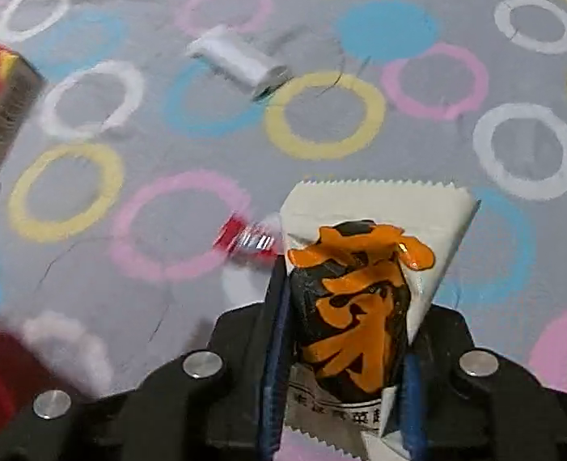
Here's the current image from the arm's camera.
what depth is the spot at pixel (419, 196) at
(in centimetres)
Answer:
roughly 9.6 centimetres
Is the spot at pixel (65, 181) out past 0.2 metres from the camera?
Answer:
yes
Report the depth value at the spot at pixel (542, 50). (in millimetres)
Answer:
roughly 458 millimetres
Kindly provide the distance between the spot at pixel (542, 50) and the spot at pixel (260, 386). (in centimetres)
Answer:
roughly 51.9 centimetres
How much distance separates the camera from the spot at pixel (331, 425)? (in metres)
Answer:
roughly 0.100 metres
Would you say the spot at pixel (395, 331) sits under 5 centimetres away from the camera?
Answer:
no
